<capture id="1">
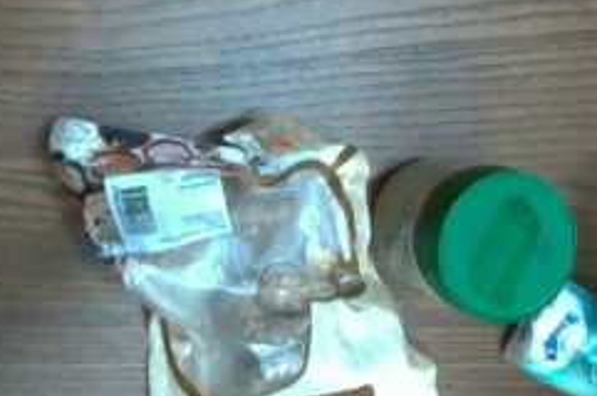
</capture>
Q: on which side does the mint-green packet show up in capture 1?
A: Right
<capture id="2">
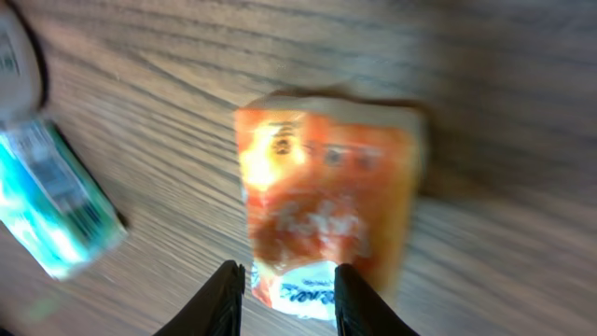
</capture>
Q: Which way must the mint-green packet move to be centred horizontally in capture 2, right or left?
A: Right
